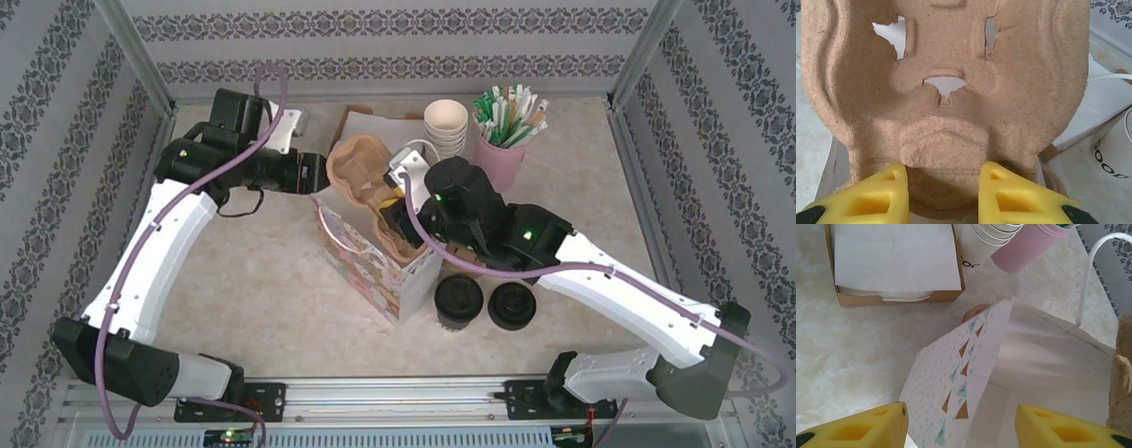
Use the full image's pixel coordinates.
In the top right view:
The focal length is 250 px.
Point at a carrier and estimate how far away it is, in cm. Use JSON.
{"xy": [942, 24], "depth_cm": 13.0}
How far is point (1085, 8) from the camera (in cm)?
8.5
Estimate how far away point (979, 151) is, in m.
0.09
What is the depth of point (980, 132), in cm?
8.9
